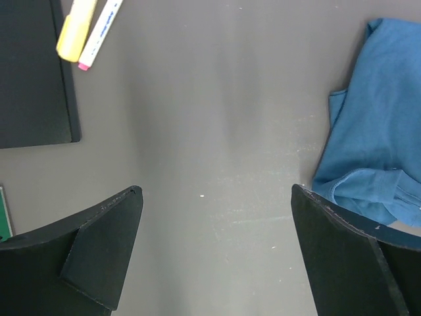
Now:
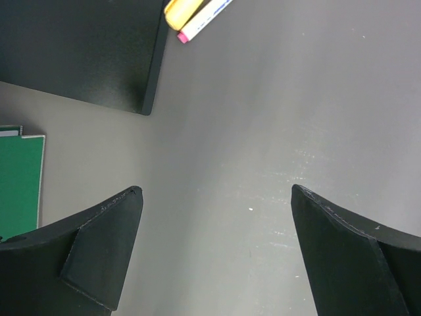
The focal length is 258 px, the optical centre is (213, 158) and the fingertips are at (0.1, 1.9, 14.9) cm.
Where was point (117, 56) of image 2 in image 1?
[29, 102]
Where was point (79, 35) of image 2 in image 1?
out of view
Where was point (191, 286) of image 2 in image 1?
[175, 284]
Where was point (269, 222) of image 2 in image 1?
[224, 202]
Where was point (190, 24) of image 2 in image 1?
[84, 52]
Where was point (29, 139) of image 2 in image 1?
out of view
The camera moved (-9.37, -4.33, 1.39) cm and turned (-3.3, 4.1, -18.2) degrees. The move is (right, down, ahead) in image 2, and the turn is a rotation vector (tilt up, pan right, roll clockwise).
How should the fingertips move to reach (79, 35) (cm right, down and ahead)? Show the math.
In image 1: out of view, so can't triangulate
Estimated depth: about 24.9 cm
Right of the camera: about -13.2 cm
Down from the camera: about -12.1 cm
From the fingertips = (right, down, depth) - fingertips = (-13.2, -12.1, 24.9) - (0.1, 1.9, 14.9) = (-13.3, -14.0, 10.0) cm
Would the fingertips close on that exact spot? no
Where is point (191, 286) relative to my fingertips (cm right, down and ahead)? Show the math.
In image 1: (175, 284)
Lens distortion: small
Corrected for the turn = (175, 284) rotated by (3.3, -4.1, 18.2) degrees = (122, 248)
Parallax in x = 122 - 191 = -69 px
Pixels from centre = 122 - 213 = -91 px
Depth = (focal length * move right - pixels from centre * move ahead) / parallax = (258 * (-9.37) - (-91) * 1.39) / (-69) = (-2417.46 - (-126.49)) / (-69) = -2290.97 / (-69) = 33.2 cm
Right of the camera: about -3.0 cm
Down from the camera: about 16.6 cm
From the fingertips = (right, down, depth) - fingertips = (-3.0, 16.6, 33.2) - (0.1, 1.9, 14.9) = (-3.1, 14.7, 18.3) cm
Would the fingertips close on that exact spot? no
